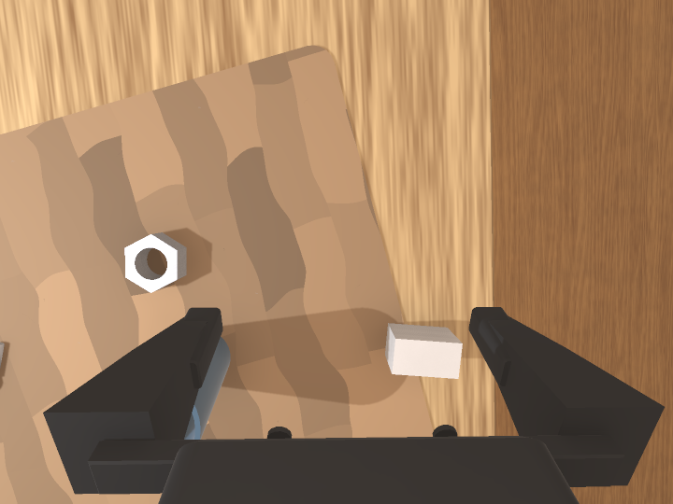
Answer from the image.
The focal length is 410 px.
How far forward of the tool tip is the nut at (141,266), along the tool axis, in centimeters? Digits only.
16.7
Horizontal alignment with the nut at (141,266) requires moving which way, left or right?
left
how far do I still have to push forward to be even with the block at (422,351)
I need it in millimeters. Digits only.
118
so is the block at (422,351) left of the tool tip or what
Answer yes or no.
No.
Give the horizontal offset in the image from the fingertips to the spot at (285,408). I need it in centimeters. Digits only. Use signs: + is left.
4.2
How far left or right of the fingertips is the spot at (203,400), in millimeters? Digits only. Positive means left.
80
